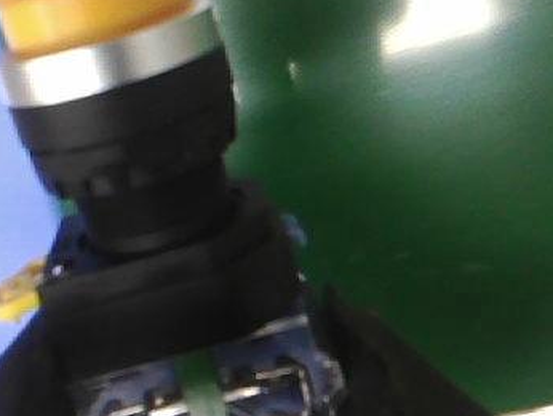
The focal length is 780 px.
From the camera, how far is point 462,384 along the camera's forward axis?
0.685 ft

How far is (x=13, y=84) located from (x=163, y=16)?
0.02 meters

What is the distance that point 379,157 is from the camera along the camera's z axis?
0.659 feet

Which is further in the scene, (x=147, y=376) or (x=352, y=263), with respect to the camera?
(x=352, y=263)

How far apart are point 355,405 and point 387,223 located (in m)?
0.10

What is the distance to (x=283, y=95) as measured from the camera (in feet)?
0.65

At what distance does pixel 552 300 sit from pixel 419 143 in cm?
5.1

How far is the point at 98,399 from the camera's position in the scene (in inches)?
4.20

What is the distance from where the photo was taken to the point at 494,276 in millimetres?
204

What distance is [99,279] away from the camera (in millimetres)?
102

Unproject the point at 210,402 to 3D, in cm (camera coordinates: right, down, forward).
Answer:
(-0.9, 2.6, 10.6)

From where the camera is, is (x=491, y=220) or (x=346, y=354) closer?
(x=346, y=354)

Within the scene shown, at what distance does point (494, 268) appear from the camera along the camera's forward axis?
204 mm

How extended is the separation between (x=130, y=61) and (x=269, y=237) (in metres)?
0.03

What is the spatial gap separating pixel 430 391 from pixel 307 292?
0.084 feet

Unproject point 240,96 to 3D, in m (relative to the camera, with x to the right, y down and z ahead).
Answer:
(-0.009, -0.029, 0.200)

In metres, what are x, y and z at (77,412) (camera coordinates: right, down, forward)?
(-0.027, 0.028, 0.107)

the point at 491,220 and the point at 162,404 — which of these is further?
the point at 491,220

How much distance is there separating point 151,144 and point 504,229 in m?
0.13

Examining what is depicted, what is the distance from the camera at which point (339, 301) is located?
119 mm

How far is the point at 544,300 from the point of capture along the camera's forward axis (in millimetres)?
204
